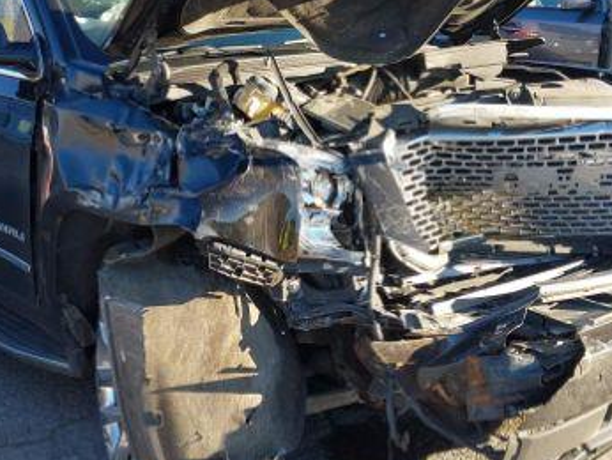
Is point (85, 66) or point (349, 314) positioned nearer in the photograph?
point (349, 314)

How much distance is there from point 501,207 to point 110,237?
1.26 m

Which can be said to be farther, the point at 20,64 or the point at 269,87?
the point at 20,64

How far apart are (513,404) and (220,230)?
2.92 ft

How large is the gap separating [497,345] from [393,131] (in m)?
0.69

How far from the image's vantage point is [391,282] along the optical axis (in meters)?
2.75

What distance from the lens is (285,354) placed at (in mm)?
2850

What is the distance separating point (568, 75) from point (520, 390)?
1948 millimetres

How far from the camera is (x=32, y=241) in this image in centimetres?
350

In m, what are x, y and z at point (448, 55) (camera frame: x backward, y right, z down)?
(-3.71, 0.55, -0.67)

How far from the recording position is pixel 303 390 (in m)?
2.89

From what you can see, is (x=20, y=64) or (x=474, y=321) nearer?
(x=474, y=321)

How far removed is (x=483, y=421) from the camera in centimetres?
255

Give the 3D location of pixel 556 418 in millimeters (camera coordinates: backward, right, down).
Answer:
(-2591, 649, 488)

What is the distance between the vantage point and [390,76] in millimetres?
3521

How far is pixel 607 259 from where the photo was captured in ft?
10.5

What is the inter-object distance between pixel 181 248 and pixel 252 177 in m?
0.46

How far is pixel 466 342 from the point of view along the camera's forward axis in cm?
258

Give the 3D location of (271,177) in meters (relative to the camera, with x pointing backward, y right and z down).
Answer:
(-2.59, -0.09, -0.14)

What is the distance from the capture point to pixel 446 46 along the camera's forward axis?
3956mm

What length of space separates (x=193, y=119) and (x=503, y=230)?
1.03 m
